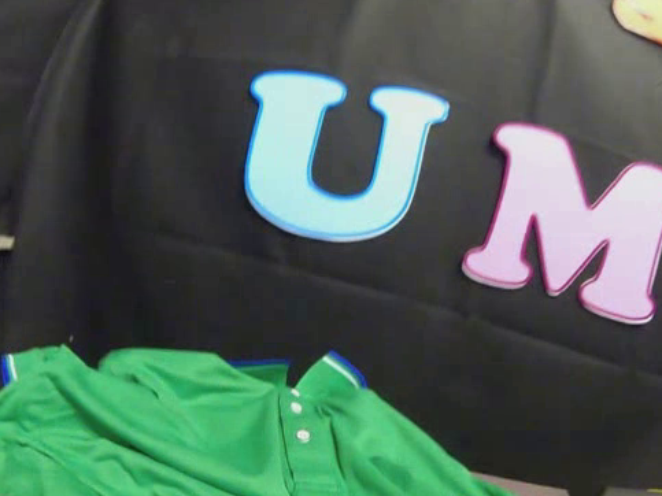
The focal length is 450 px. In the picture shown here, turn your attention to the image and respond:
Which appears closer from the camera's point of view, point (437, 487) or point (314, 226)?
point (437, 487)

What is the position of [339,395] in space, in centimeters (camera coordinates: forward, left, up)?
(31.8, -0.6, -12.5)

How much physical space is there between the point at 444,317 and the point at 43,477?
2.199 ft

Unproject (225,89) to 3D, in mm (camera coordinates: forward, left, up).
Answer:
(775, 192, 344)

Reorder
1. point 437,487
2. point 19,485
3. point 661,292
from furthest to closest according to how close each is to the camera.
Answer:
point 661,292, point 437,487, point 19,485

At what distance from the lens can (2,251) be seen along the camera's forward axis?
0.77 m

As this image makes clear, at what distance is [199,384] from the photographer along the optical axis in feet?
0.91

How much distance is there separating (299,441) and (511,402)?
24.46 inches

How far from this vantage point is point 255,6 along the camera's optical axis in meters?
0.76

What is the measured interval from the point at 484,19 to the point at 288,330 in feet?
2.51

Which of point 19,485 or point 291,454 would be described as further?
point 291,454

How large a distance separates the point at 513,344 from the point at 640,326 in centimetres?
25.8

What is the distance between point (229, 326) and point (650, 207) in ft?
2.68

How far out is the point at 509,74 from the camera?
704 millimetres

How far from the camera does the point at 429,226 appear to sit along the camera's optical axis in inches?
29.01

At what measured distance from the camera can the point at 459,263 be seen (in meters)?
0.73

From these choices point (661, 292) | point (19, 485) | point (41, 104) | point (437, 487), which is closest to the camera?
point (19, 485)

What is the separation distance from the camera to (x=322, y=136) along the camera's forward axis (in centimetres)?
75.6

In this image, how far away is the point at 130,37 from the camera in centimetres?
79.5

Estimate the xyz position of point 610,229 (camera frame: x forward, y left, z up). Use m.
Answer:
(0.681, -0.485, 0.060)

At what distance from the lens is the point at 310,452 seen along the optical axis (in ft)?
0.75

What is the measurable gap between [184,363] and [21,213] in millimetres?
762
